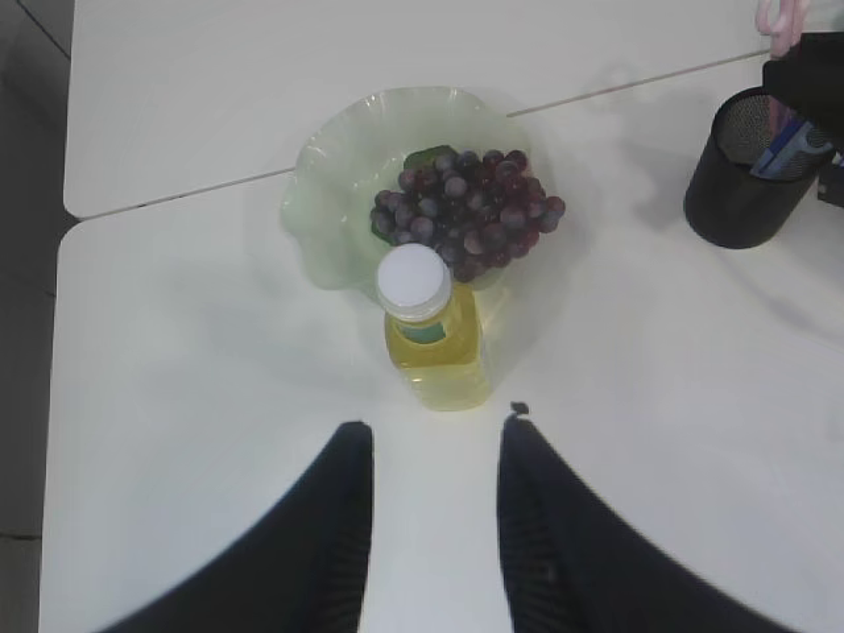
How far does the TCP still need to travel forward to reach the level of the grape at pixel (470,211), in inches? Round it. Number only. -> 16
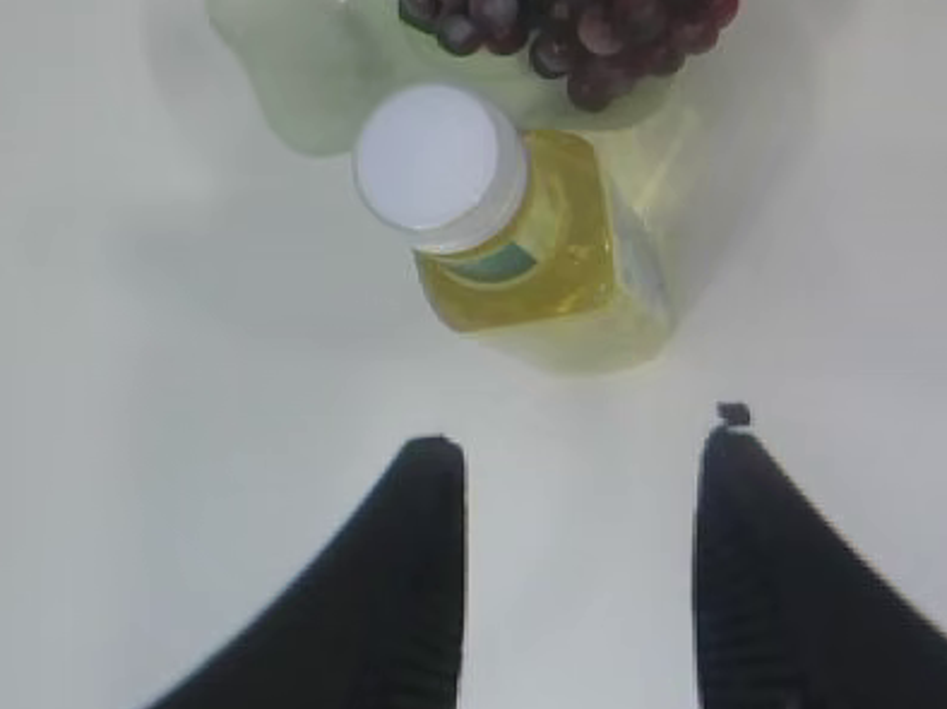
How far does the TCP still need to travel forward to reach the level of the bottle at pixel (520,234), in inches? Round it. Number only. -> 7
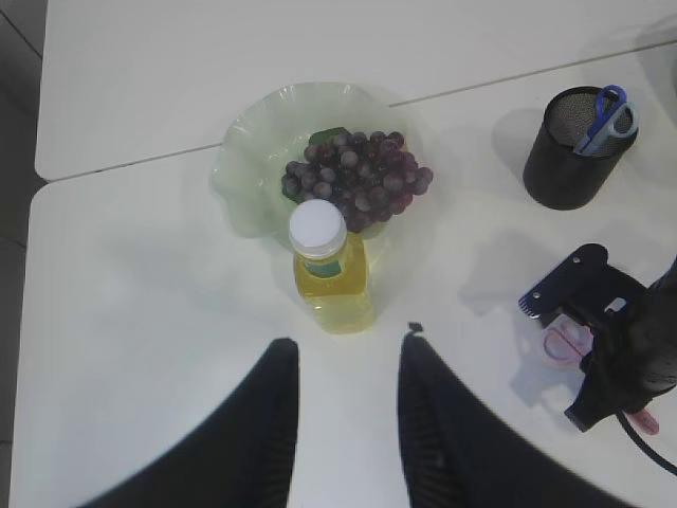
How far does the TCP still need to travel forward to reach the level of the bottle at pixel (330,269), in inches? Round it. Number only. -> 10
